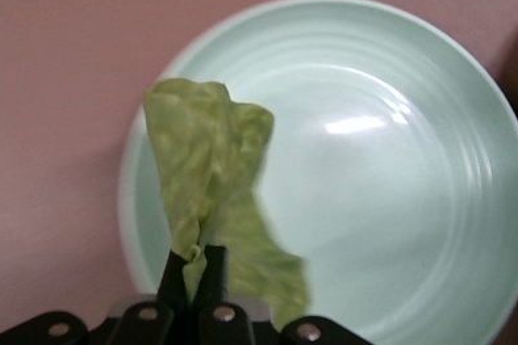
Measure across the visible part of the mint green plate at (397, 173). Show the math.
Actual span: about 18.1 cm
Edges: (278, 0), (492, 338)
Span in pixels = sqrt((492 - 278)^2 + (338 - 0)^2) = 400 px
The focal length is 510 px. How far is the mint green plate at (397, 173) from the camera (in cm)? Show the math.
Distance from the camera = focal length * actual span / span in pixels = 510 * 18.1 / 400 = 23.1 cm
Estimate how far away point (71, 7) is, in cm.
27.3
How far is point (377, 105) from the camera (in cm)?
25.8
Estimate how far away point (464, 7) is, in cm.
27.2
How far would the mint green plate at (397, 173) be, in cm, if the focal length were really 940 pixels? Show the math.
Distance from the camera = focal length * actual span / span in pixels = 940 * 18.1 / 400 = 42.5 cm
